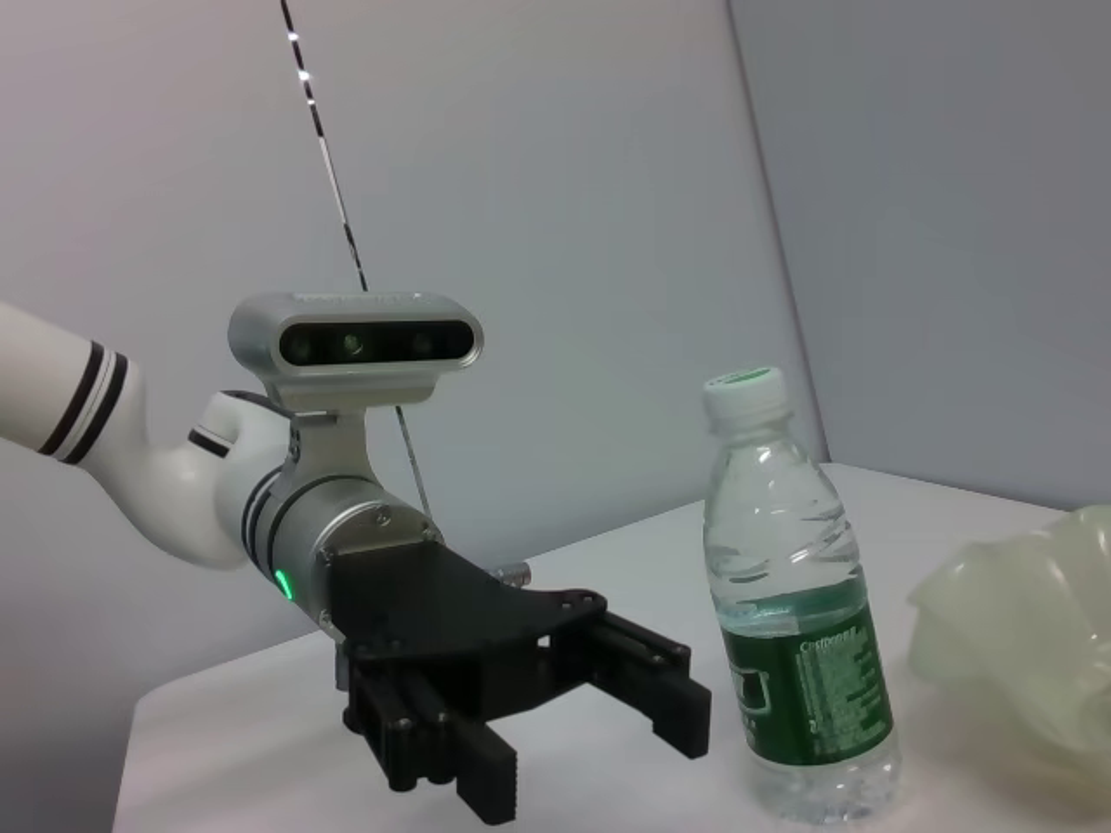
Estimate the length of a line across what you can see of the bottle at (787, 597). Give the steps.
Actual size: about 5.7 cm
Opposite edges: (718, 613), (863, 581)
Size in pixels = sqrt((863 - 718)^2 + (613 - 581)^2) = 148 px
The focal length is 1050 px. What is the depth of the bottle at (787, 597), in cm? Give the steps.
Distance = focal length * actual size / size in pixels = 1050 * 5.7 / 148 = 40.4 cm
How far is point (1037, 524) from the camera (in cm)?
66.9
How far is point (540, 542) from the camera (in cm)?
90.4
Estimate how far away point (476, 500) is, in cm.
88.6
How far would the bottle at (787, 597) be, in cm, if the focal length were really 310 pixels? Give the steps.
Distance = focal length * actual size / size in pixels = 310 * 5.7 / 148 = 11.9 cm
